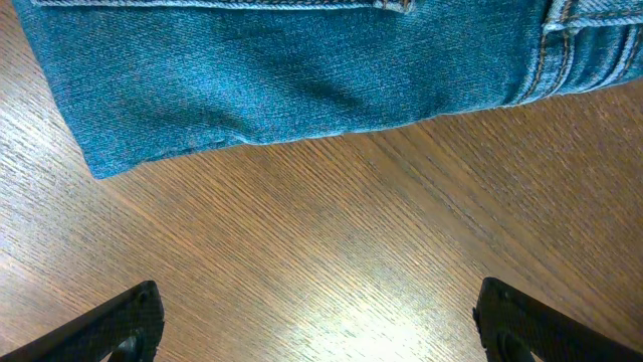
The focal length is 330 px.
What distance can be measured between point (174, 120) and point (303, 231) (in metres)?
0.083

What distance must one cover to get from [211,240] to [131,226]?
43mm

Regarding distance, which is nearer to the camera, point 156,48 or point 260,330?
point 156,48

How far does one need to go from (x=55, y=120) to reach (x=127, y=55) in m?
0.072

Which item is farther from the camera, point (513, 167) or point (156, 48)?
point (513, 167)

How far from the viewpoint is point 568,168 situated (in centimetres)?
15.9

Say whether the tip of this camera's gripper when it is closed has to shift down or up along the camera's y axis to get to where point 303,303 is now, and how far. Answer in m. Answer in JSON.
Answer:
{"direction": "down", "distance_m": 0.035}

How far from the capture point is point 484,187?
162mm

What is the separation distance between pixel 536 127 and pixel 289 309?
15.9 cm

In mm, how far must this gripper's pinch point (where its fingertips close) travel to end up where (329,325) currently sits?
108

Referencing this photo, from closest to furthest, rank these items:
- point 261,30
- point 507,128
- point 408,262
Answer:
point 261,30
point 507,128
point 408,262

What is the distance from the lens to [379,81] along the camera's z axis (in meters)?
0.117

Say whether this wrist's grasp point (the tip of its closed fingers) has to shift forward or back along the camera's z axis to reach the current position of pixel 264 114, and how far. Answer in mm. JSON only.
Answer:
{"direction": "forward", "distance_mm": 24}

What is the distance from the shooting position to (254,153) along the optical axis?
157 mm

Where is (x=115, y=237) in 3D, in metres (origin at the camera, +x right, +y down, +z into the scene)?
(-0.111, 0.030, 0.173)

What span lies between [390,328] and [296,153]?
0.386 feet

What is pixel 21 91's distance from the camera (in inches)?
5.83

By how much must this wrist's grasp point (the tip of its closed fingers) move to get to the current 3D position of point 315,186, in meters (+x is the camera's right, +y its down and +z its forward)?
(-0.003, -0.031, 0.067)

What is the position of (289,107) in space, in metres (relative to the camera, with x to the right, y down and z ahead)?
(-0.012, -0.027, 0.118)

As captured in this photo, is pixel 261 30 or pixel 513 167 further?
pixel 513 167

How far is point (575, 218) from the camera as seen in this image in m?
0.167

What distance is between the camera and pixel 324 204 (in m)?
0.165

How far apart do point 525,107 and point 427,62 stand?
66 mm

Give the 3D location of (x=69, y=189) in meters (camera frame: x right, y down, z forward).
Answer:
(-0.129, 0.004, 0.164)

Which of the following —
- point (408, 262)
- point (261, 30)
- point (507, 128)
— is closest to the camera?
point (261, 30)

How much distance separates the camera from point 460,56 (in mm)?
114

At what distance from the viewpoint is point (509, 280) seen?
0.180 meters
